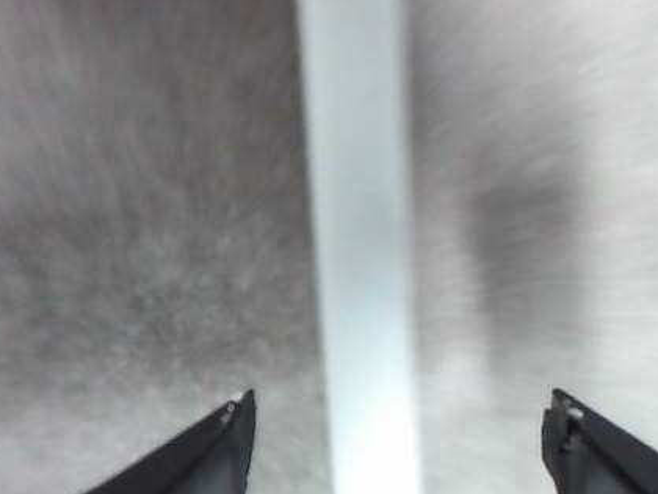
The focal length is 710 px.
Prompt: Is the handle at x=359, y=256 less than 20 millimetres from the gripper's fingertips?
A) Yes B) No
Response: B

